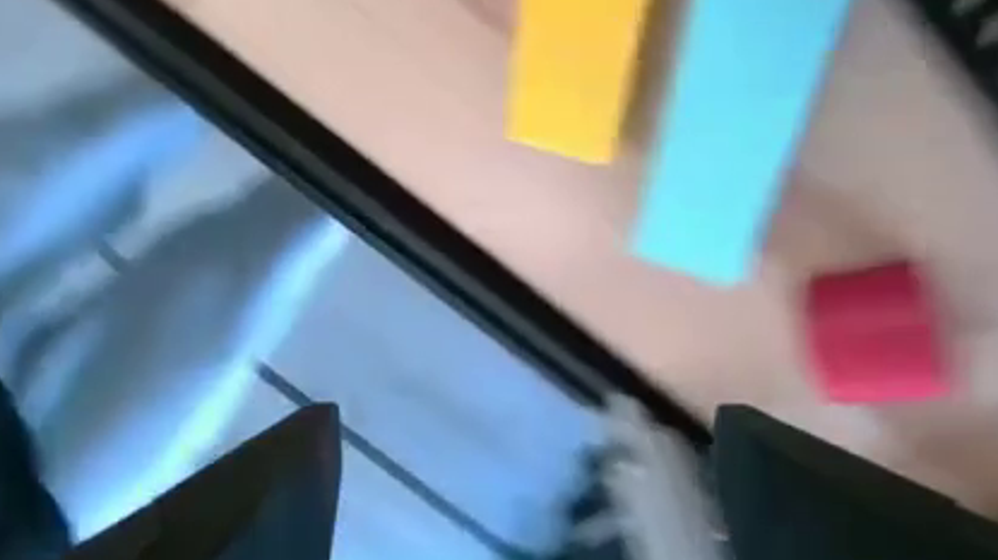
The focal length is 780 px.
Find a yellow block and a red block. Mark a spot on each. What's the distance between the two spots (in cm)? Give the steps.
Yellow block: at (590, 25), depth ≈ 17.9 cm
Red block: at (876, 330), depth ≈ 19.2 cm
Gap across the image ≈ 10.2 cm
Depth gap = 19.2 - 17.9 = 1.3 cm
Straight-line distance = sqrt(gap across the image^2 + depth gap^2) = sqrt(10.2^2 + 1.3^2) = 10.3 cm
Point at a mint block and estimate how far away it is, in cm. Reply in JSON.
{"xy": [739, 97], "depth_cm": 17.4}
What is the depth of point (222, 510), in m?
0.070
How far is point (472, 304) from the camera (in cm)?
27.5
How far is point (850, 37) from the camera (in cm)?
17.0
